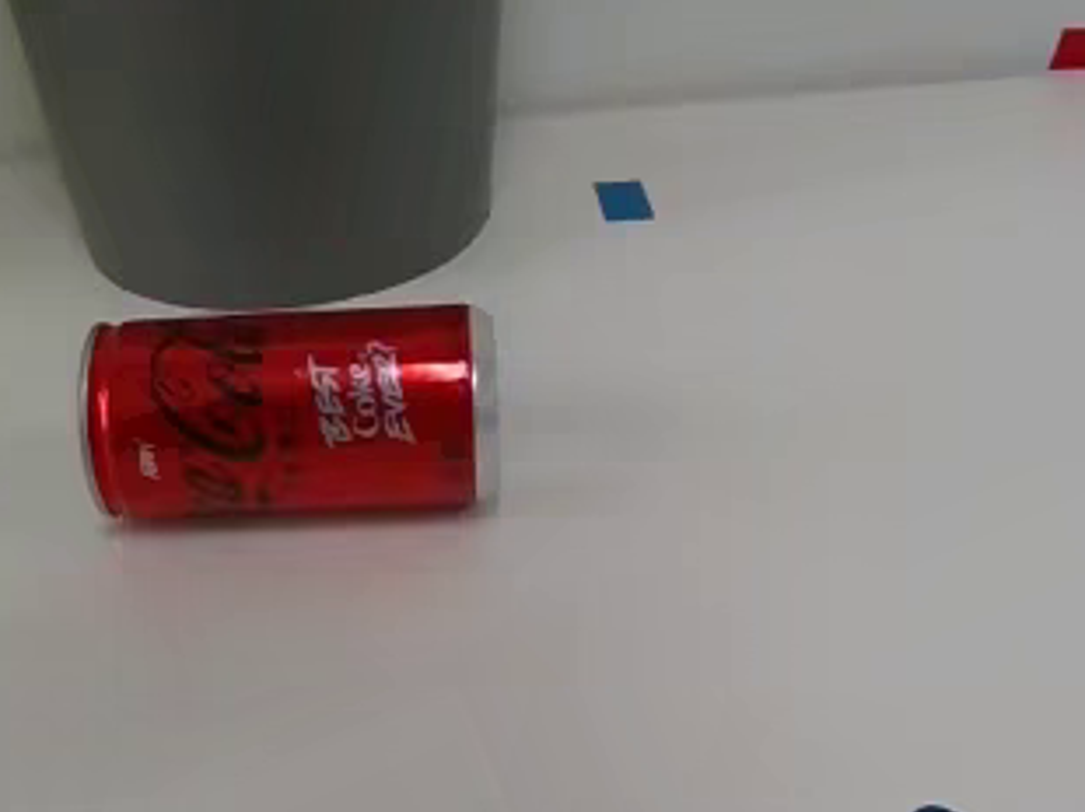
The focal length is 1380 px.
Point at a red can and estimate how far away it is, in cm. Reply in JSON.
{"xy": [365, 404], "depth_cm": 34.1}
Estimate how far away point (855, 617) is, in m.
0.325
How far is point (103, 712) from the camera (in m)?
0.314
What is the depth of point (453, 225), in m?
0.496
